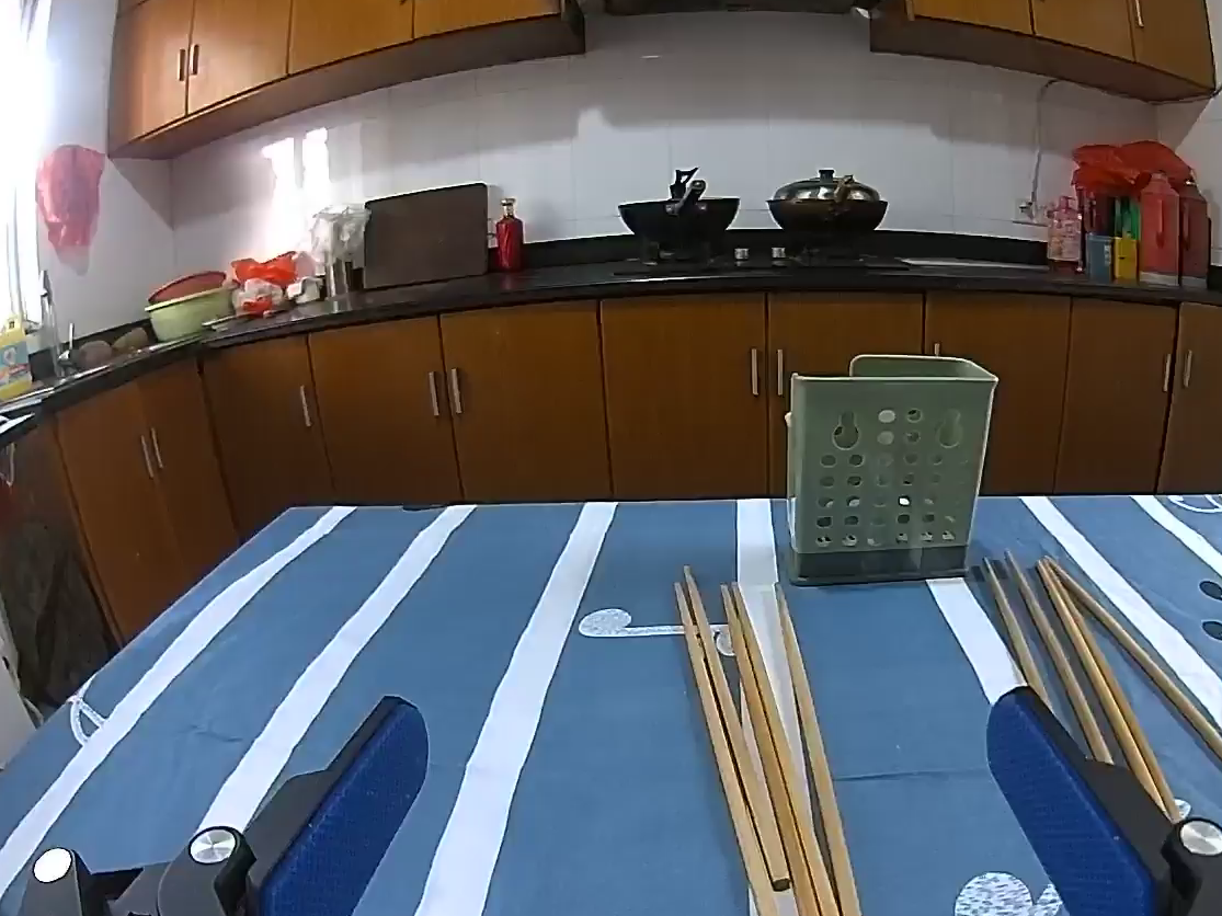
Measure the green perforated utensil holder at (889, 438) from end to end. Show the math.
Real size ≈ 15.5 cm
Opposite edges: (892, 356), (892, 580)
Size in the image = 580 - 356 = 224 px
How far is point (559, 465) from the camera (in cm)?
159.4
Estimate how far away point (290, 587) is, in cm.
44.8
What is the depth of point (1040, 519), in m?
0.537
